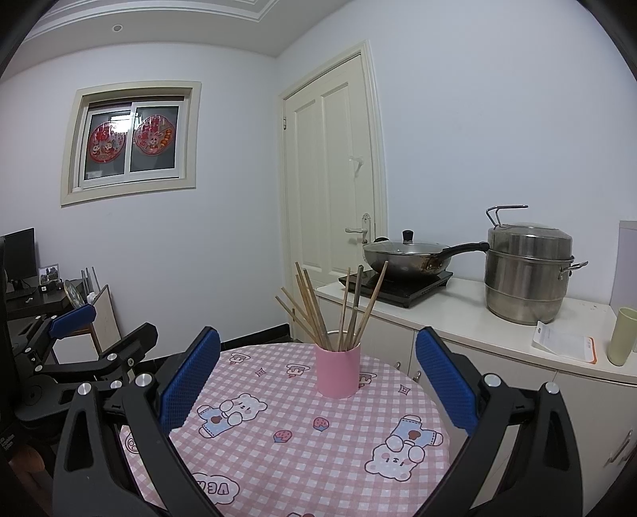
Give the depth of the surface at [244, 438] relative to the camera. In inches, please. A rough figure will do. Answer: 12
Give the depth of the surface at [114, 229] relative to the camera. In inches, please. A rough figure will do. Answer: 47
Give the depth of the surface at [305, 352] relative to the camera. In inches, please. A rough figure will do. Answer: 22
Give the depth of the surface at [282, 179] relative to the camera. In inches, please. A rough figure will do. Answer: 72
